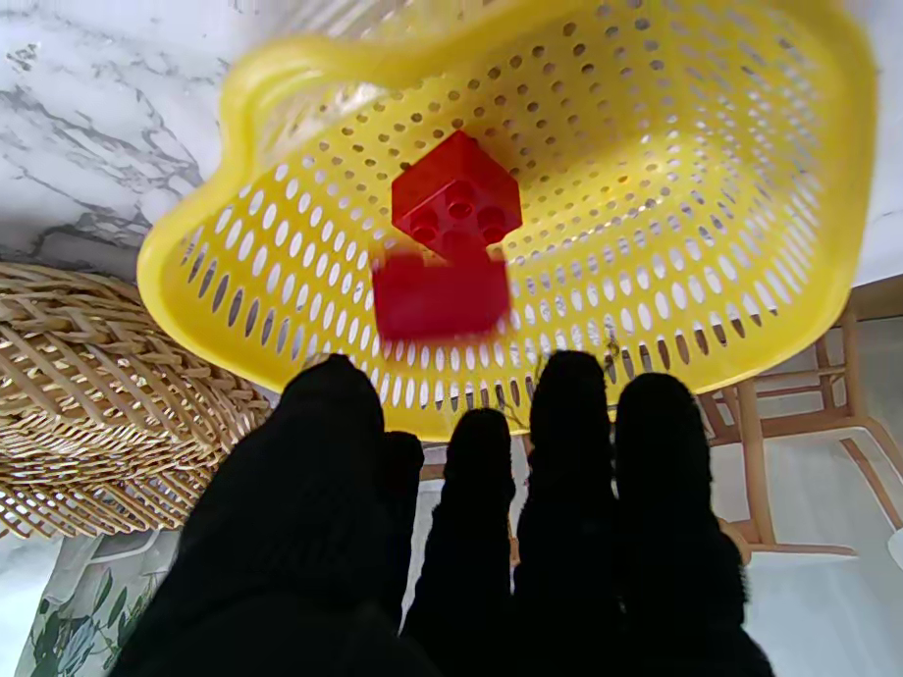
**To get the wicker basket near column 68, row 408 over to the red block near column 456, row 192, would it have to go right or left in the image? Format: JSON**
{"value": "right"}

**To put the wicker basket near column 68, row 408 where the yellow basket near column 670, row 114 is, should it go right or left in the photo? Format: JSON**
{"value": "right"}

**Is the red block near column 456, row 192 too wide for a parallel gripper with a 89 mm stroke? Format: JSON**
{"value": false}

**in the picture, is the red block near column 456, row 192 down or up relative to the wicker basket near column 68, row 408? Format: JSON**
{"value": "up"}

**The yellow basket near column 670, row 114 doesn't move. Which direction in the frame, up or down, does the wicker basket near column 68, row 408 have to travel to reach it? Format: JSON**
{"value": "up"}

